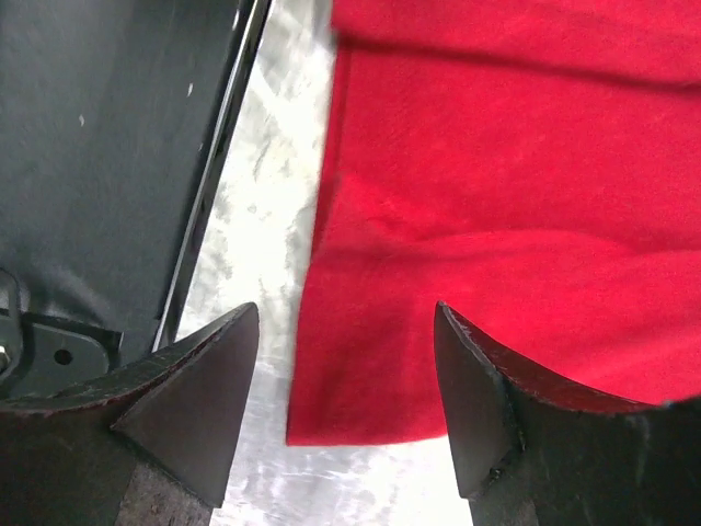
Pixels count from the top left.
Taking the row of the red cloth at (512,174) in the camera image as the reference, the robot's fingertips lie below it.
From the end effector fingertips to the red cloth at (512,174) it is 83 mm.
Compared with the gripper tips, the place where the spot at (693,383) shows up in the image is lower.
